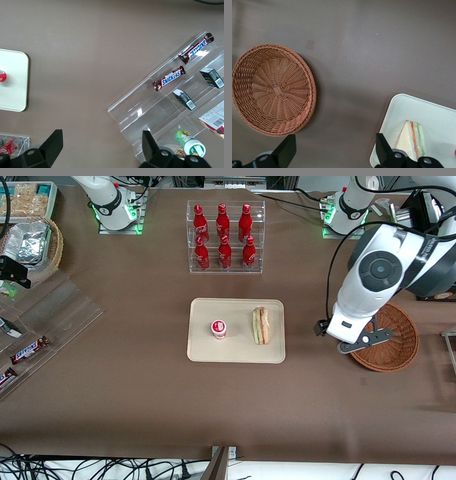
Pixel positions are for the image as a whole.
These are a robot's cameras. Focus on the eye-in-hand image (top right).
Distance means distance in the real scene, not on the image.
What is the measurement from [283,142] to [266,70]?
412mm

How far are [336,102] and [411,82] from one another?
23.9 centimetres

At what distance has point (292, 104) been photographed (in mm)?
458

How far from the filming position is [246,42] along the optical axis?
1.558ft

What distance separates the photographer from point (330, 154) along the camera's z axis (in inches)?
18.60

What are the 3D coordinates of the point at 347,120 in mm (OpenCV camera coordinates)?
(6, 113, 450)

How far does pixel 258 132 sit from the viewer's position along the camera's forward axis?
20.00 inches

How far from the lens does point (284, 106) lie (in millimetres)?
465

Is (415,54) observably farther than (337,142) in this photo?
No

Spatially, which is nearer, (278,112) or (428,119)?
(428,119)

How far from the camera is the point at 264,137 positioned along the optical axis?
0.51 m

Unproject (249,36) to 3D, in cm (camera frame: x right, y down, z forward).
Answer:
(-33.3, -17.4, 47.1)

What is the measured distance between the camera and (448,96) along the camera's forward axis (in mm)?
396

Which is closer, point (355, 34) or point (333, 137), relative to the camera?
point (355, 34)

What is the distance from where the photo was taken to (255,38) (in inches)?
18.46

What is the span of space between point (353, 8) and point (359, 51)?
12.9 centimetres

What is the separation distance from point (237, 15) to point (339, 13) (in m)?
0.36
